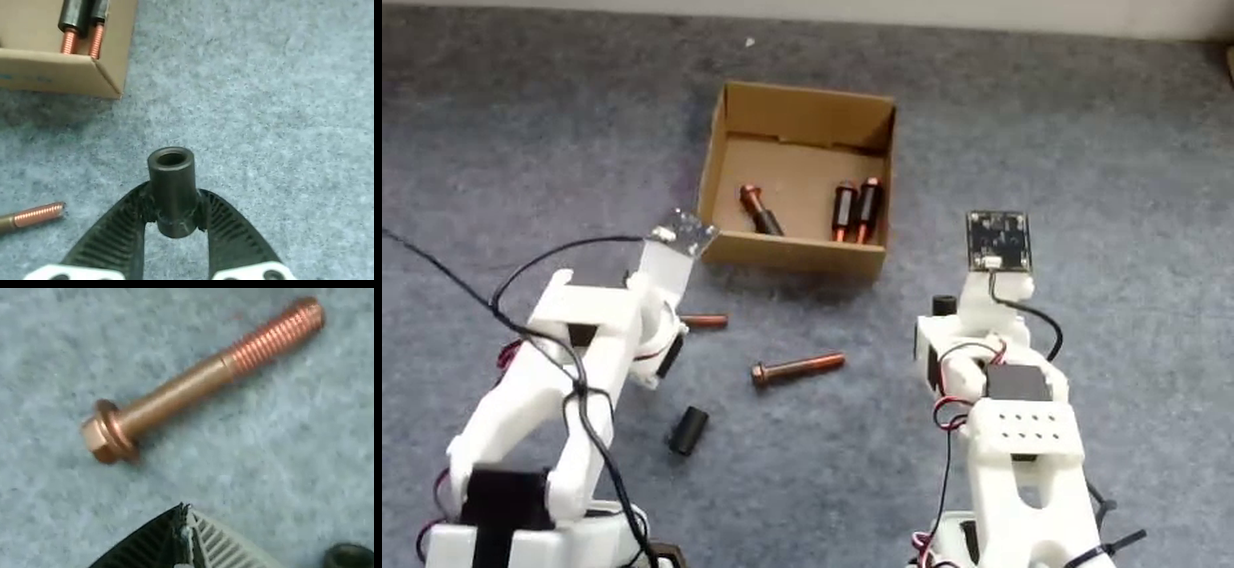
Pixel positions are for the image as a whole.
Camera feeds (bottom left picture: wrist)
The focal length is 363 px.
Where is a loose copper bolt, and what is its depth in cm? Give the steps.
Pixel: (197, 382)
Endpoints: (86, 445), (324, 323)
Size in the image = √((324 − 86)² + (445 − 323)²) = 267 px
True size ≈ 7.7 cm
Depth = focal length × true size ÷ size in the image = 363 × 7.7 ÷ 267 = 10.5 cm
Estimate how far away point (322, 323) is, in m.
0.103
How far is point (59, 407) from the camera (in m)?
0.118
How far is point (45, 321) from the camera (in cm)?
10.8
